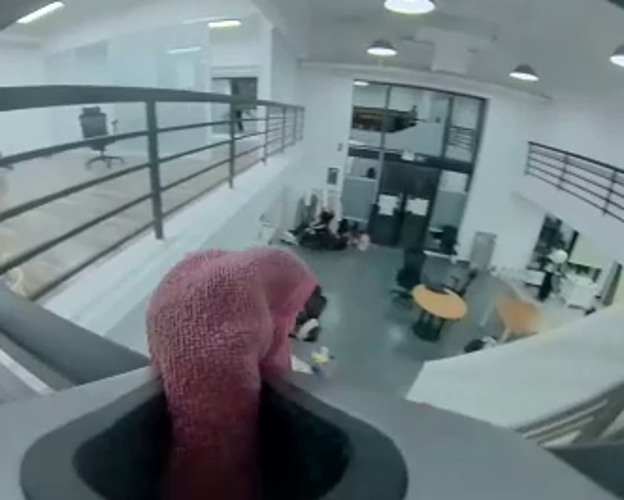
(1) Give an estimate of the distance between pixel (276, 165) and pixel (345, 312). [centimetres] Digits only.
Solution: 331.5
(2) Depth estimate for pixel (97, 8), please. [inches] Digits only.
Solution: 131.0
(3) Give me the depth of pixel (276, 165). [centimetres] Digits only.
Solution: 401.9
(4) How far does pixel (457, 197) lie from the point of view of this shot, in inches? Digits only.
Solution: 319.6
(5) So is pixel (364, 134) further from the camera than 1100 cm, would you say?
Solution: No.
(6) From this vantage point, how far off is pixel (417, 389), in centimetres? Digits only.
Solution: 224.2
